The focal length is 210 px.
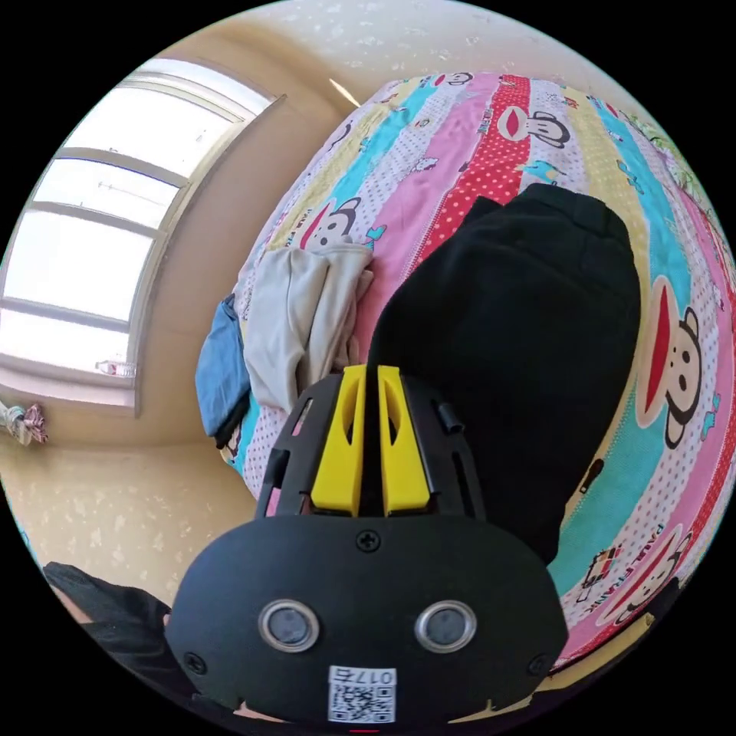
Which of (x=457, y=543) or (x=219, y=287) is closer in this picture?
(x=457, y=543)

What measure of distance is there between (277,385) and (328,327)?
0.127 metres

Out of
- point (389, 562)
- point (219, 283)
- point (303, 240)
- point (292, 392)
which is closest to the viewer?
point (389, 562)

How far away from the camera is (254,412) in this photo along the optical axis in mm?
502

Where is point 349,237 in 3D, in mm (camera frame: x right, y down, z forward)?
(-39, -272, 368)

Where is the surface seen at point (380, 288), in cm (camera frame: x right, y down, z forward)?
(1.7, -14.5, 33.7)

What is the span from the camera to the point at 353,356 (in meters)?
0.354

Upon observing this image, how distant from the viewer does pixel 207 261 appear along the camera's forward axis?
31.52 inches

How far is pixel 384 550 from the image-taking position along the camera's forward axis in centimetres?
4.3

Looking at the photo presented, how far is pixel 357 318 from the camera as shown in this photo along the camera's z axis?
35.9 centimetres

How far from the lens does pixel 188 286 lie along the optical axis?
80.0 cm

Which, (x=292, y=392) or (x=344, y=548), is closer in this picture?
(x=344, y=548)

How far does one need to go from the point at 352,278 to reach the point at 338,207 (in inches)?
10.69

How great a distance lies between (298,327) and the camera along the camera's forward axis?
0.331m

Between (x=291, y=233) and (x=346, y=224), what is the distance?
0.696 ft

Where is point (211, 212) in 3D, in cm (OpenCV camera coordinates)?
(-76.8, -79.2, 68.0)

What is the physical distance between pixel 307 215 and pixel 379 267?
34.8 cm

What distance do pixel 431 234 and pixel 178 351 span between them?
1.347m

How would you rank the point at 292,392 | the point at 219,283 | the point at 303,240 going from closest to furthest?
the point at 292,392
the point at 303,240
the point at 219,283

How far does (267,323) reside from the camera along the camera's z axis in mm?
376

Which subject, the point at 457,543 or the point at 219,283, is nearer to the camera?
the point at 457,543

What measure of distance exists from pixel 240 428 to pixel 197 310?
82.9 centimetres

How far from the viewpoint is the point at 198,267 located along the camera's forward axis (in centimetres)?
78.8
